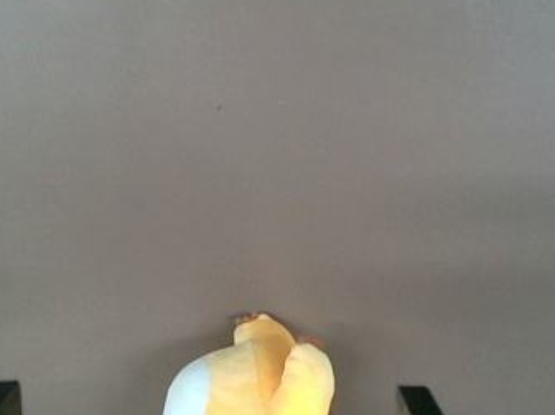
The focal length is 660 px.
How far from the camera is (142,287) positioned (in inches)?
21.39

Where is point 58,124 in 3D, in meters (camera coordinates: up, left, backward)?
(0.067, 0.176, -0.518)

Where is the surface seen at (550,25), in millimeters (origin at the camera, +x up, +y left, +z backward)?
(142, -212, -506)

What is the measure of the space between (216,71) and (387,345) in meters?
0.265

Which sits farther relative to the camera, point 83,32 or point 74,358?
point 74,358

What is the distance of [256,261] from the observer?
0.539 meters

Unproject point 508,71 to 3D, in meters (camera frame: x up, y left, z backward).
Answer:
(0.107, -0.181, -0.512)

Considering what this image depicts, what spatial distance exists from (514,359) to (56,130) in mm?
420

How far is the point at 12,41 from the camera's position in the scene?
505 millimetres

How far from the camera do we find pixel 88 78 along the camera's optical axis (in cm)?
51.0

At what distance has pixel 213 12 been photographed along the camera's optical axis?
50.1cm

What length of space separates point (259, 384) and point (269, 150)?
0.584ft

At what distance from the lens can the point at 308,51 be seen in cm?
50.7

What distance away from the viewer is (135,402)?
563mm

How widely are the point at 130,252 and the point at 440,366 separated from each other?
0.902 feet

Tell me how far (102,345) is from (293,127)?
0.241m

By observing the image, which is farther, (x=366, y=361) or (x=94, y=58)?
(x=366, y=361)

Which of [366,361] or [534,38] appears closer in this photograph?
[534,38]

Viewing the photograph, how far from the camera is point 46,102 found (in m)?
0.515

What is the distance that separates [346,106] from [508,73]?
129 millimetres

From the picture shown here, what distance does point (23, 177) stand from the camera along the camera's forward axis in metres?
0.527
